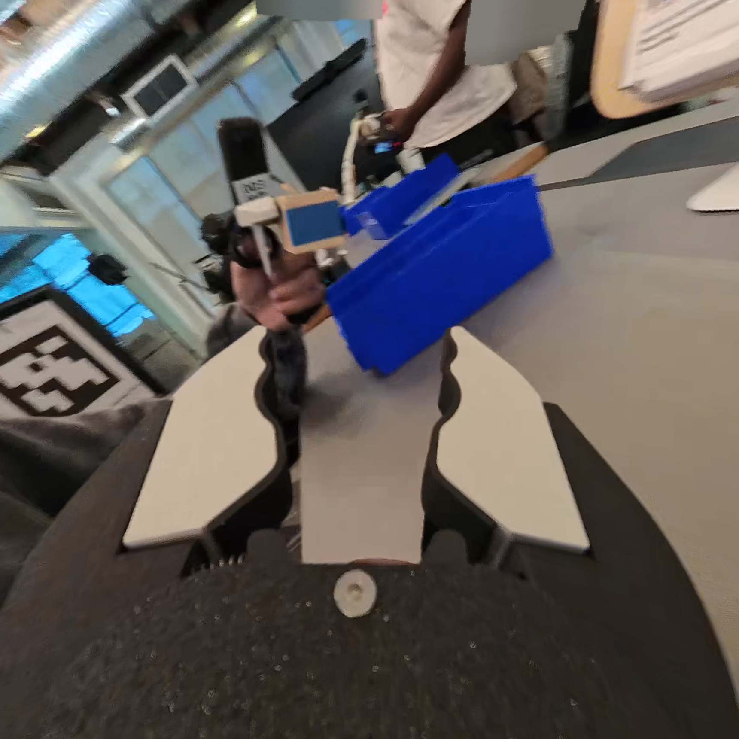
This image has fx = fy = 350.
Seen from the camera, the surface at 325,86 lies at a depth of 131.5 inches.
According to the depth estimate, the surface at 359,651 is 1.8 inches from the camera.
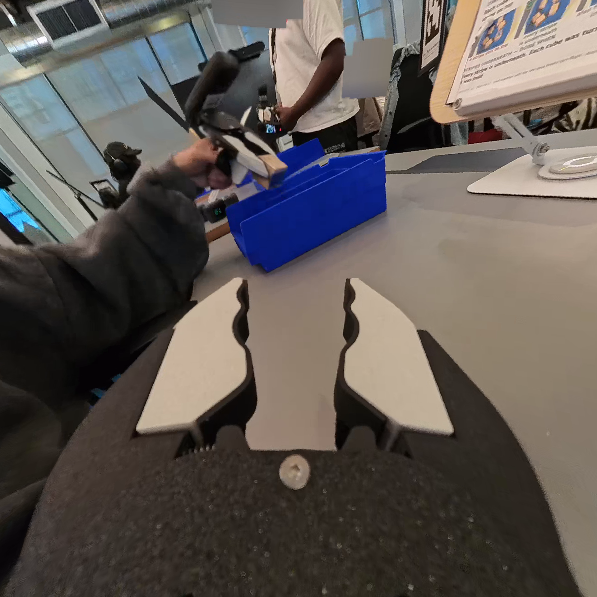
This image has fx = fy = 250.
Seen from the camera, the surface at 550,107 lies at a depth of 105.3 inches.
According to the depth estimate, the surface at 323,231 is 17.9 inches from the camera.
